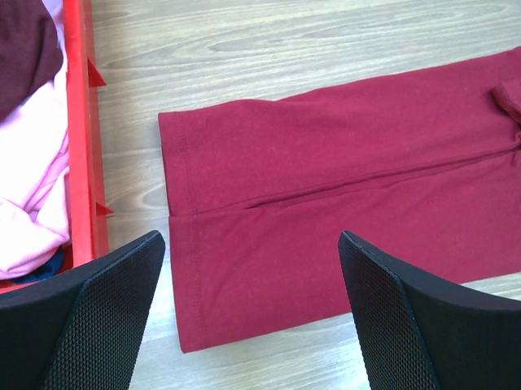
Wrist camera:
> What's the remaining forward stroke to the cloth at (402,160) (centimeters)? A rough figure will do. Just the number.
17
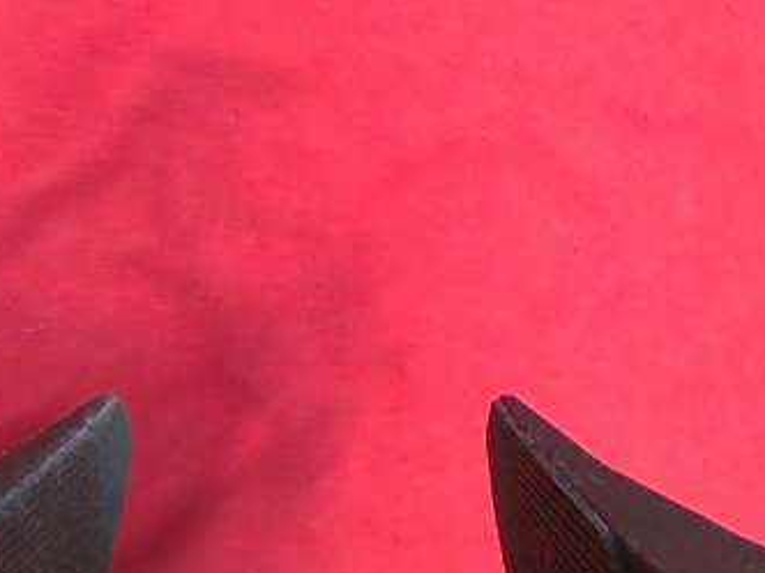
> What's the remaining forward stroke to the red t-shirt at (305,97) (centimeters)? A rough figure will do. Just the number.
7
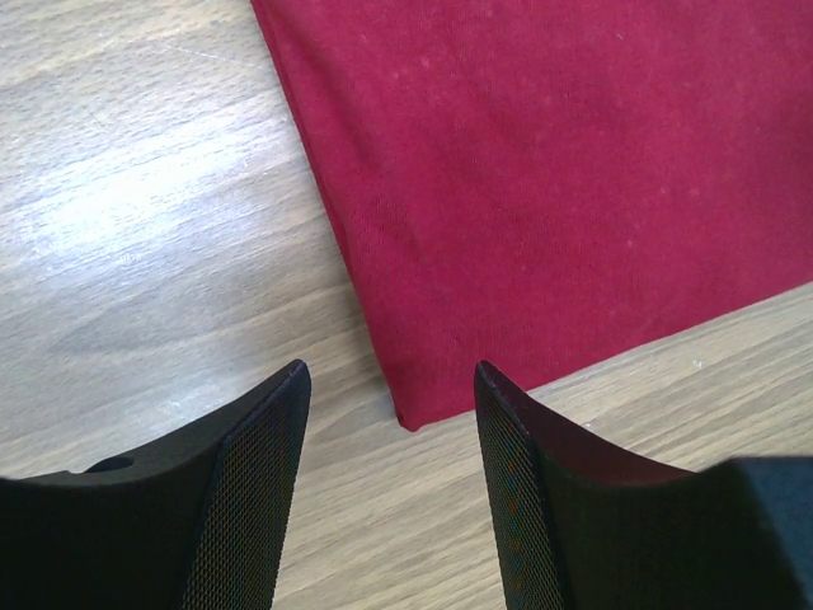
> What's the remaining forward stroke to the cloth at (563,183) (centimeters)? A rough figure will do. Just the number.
7
